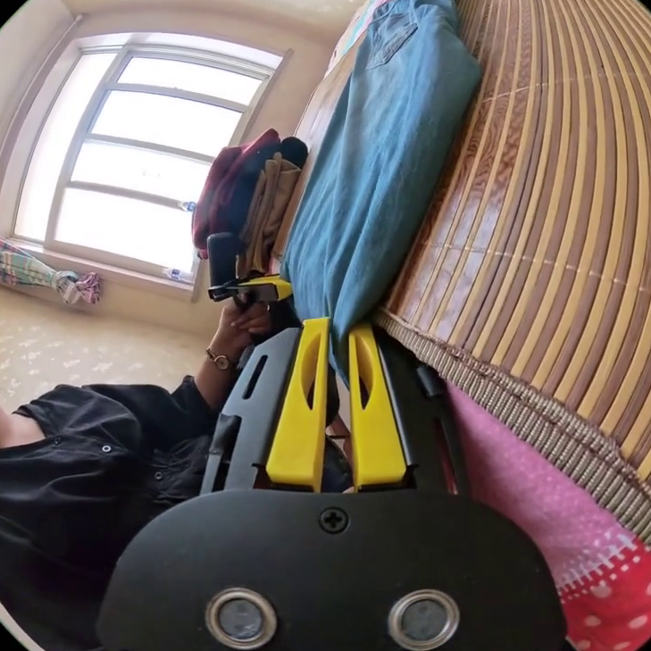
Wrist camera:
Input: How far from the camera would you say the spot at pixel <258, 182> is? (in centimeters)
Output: 49.1
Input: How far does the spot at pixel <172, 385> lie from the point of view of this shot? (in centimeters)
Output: 112.4
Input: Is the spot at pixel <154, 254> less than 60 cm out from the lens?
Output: no
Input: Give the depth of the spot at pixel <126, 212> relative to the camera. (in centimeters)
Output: 132.2
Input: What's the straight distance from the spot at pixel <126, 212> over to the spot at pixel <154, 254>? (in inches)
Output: 14.8
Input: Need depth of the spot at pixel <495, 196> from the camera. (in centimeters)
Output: 7.8
